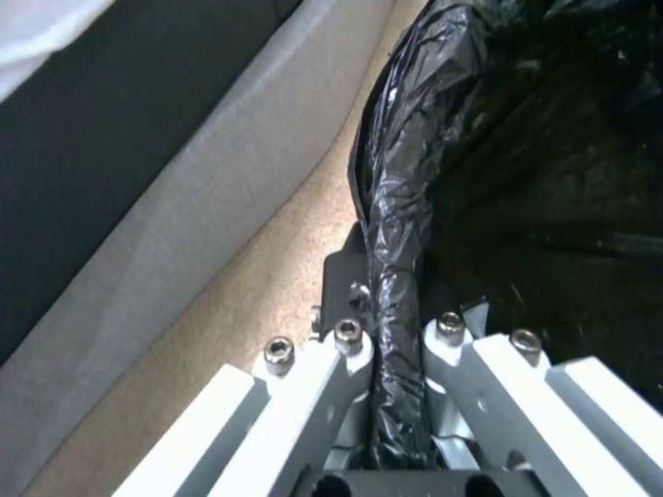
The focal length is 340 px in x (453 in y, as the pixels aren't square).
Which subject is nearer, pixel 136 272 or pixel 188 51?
pixel 188 51

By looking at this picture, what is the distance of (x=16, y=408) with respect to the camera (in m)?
0.387

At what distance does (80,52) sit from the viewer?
0.901 ft

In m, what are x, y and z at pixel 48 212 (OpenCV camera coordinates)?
(-0.244, -0.024, 0.288)

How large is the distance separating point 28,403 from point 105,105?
0.296 m

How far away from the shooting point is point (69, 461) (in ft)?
1.444

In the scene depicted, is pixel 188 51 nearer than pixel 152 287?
Yes

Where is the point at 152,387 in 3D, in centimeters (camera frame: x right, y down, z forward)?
(-24.9, 14.4, 46.7)

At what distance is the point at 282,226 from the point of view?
0.559 m

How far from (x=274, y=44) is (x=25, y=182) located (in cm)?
32.3

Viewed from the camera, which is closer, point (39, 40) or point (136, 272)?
point (39, 40)

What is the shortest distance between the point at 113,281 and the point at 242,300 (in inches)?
6.52

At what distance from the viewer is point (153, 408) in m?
0.453

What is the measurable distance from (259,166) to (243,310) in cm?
16.3

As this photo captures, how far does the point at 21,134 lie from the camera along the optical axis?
0.840 ft

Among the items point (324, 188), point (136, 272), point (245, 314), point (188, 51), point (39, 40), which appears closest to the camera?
point (39, 40)

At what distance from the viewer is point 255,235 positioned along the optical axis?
22.02 inches

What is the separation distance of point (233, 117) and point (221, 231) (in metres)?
0.132

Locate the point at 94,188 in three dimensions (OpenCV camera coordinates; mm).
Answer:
(-224, -44, 316)

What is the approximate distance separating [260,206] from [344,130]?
211mm

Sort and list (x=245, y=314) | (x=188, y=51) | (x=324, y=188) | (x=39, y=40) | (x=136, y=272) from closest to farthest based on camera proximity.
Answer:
1. (x=39, y=40)
2. (x=188, y=51)
3. (x=136, y=272)
4. (x=245, y=314)
5. (x=324, y=188)

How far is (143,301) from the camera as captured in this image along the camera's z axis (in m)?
0.454

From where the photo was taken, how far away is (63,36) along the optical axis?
25.5 cm
